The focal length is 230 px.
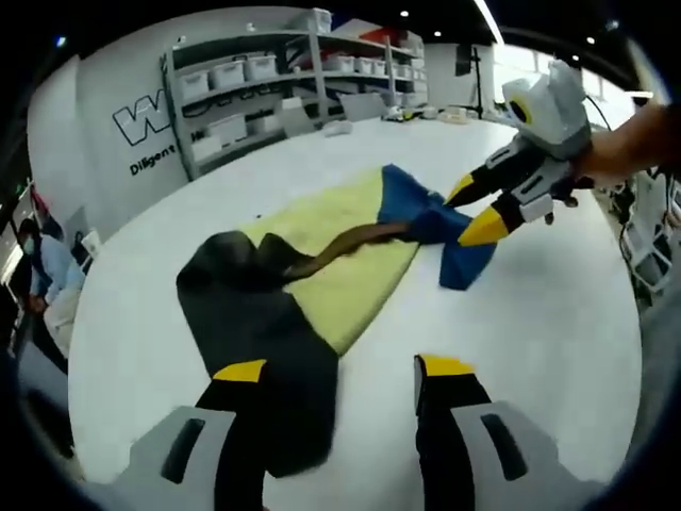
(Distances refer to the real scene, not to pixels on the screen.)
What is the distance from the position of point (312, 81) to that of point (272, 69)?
3.356 feet

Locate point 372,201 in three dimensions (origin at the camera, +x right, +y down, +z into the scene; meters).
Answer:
(0.036, -0.069, 0.288)

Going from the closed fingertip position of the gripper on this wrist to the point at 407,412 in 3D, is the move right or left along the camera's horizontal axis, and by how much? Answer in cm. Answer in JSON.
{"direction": "right", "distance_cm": 4.2}

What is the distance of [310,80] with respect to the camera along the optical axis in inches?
90.58

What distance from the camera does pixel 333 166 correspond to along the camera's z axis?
48.6 cm

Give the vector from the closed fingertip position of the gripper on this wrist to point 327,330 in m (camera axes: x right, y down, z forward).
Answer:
(-0.011, 0.007, 0.042)

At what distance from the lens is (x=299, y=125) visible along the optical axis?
189.6 centimetres

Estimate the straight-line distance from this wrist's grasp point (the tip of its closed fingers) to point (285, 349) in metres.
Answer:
0.04

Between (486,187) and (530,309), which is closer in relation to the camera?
(530,309)

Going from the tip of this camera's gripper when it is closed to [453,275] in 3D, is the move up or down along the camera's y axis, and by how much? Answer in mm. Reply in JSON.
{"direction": "up", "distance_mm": 32}

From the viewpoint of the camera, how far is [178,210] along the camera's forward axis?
0.46 m

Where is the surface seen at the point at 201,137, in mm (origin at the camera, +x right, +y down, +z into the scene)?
(-1512, -1235, 1793)

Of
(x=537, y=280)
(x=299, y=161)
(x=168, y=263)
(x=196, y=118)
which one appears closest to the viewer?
(x=537, y=280)

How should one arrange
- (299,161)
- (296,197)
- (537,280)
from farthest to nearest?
(299,161) > (296,197) > (537,280)

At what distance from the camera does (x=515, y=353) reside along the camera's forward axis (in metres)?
0.12

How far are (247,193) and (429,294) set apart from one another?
0.41m

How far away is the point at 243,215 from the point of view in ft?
1.16

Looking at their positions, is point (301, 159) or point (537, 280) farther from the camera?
point (301, 159)

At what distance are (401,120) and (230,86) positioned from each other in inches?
58.53

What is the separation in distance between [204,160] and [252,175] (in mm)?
1428

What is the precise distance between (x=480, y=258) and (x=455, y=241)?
3.3cm

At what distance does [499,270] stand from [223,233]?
0.30m

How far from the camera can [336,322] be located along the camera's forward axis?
0.17 m

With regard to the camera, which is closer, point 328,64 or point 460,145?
point 460,145

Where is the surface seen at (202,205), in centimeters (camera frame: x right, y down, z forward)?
(-32.6, -11.2, 43.5)

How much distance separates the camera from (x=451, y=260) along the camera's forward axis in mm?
200

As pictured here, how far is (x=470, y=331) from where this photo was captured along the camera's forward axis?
15.1 cm
